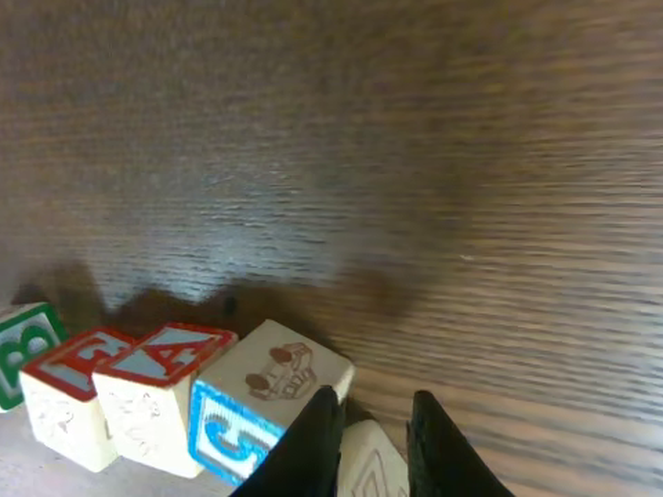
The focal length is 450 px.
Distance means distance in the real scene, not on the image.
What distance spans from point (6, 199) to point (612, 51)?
0.195 meters

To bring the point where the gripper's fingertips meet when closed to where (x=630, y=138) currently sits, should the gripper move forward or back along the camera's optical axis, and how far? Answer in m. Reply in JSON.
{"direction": "back", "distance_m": 0.017}

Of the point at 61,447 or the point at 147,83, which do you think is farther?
the point at 61,447

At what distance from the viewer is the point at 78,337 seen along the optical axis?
0.166 meters

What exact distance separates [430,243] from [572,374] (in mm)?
44

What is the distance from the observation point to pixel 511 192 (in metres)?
0.090

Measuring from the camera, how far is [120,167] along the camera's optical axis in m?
0.140

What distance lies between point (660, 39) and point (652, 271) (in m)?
0.043

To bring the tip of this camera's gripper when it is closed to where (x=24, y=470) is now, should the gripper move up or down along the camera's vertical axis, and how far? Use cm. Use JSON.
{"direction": "down", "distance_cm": 8.6}

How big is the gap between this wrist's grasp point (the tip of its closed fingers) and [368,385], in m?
0.032

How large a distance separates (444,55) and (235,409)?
0.090m

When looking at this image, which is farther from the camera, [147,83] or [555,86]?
[147,83]

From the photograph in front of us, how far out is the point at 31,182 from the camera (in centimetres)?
16.3

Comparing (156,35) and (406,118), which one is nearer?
(406,118)

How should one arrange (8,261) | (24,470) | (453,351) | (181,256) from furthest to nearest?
(24,470) > (8,261) > (181,256) > (453,351)

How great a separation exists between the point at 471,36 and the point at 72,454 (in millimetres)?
170

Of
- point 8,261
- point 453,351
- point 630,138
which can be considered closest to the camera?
point 630,138

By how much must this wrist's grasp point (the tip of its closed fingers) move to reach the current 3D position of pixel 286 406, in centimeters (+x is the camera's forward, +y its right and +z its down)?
(1.2, -1.9, 0.3)

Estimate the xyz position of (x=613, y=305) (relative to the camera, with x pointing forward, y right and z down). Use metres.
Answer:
(0.088, 0.059, 0.012)

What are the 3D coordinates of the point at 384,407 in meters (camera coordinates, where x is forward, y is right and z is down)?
(0.126, 0.015, 0.045)

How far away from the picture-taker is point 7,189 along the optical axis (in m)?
0.170

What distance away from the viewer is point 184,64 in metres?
0.116

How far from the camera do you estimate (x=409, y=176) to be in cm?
9.9

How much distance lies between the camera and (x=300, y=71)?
0.102 metres

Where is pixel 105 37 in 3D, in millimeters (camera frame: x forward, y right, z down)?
(125, -60, -56)

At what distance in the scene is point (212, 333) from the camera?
0.464ft

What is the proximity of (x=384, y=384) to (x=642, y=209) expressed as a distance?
0.077 m
